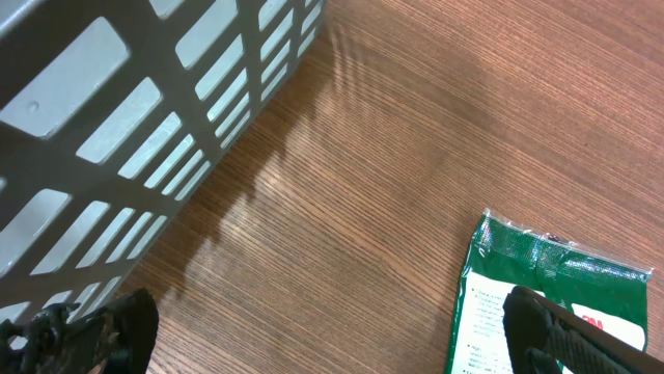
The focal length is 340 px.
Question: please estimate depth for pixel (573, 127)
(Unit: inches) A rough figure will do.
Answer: 11 in

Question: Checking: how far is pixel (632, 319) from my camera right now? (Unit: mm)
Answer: 234 mm

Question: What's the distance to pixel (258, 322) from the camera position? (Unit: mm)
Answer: 213 mm

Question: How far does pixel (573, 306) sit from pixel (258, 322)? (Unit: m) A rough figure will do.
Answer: 0.21 m

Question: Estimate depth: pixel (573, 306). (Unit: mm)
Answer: 232 mm

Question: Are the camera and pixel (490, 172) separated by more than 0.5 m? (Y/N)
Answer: N

